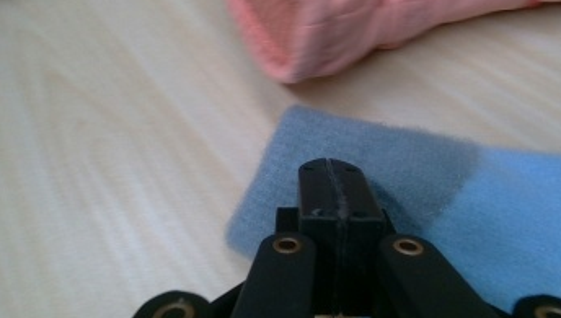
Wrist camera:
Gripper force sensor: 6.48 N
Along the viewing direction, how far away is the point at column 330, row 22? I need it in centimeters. 10.5
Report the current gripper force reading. 6.48 N
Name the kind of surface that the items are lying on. A light wood-grain surface
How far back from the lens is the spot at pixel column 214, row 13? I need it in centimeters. 17.2
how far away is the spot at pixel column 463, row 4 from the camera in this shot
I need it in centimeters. 12.5
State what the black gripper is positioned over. The black gripper is over a blue and grey-blue piece of fabric.
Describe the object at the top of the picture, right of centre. It is a piece of pink, fuzzy-looking fabric, only partly in view.
